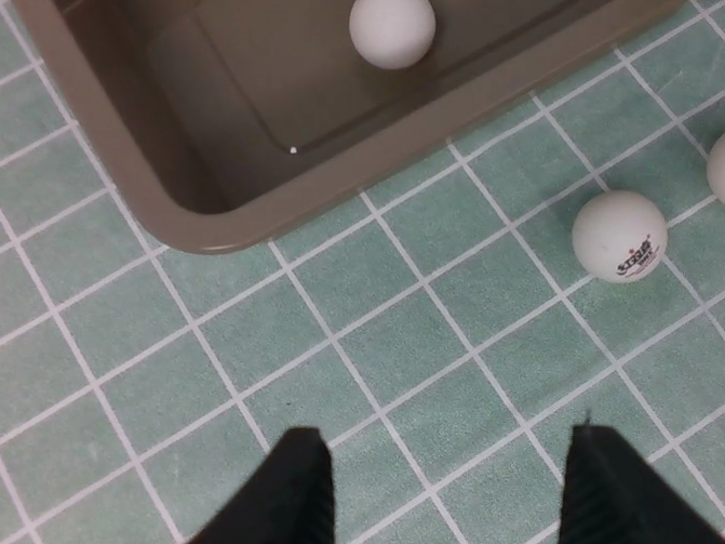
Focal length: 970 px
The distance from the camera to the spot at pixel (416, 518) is 402 mm.
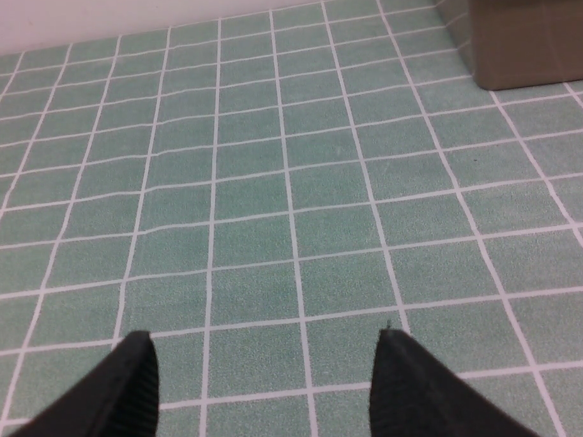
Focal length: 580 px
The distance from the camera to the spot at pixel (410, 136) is 387 mm.
